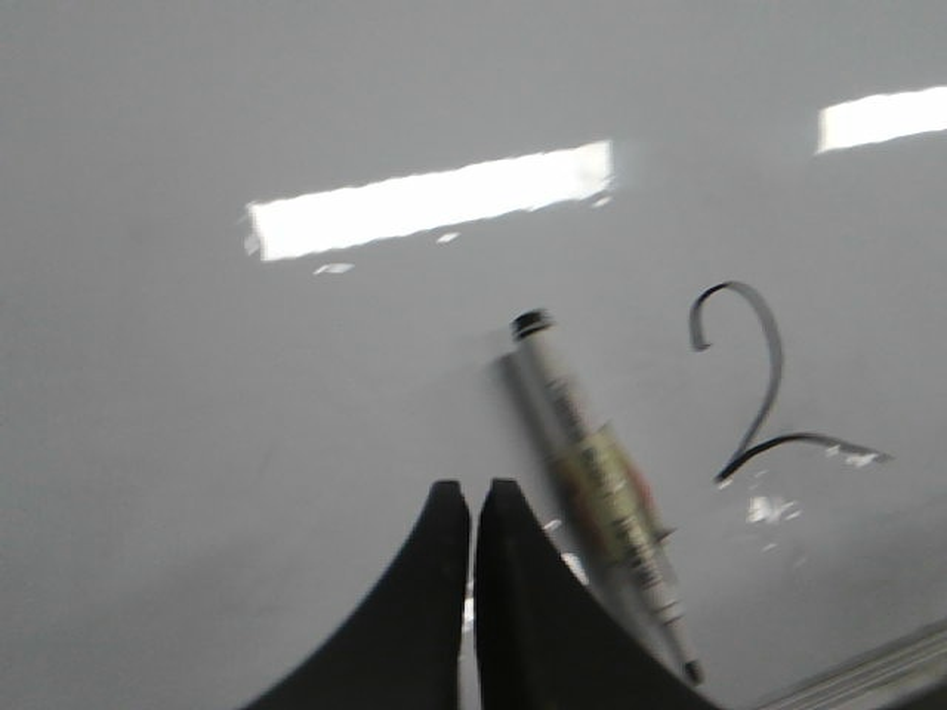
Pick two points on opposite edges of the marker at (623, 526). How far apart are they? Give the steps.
Physical span ≈ 14.4 cm
Opposite edges: (519, 316), (700, 679)
Apparent span = √((700 − 519)² + (679 − 316)²) = 406 px
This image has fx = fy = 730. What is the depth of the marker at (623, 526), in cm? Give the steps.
Distance = focal length × physical span ÷ apparent span = 730 × 14.4 ÷ 406 = 25.9 cm
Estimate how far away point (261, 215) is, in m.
0.282
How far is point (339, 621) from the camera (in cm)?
24.1
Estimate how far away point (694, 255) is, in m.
0.323
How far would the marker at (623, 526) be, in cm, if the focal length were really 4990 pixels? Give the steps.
Distance = focal length × physical span ÷ apparent span = 4990 × 14.4 ÷ 406 = 177.0 cm
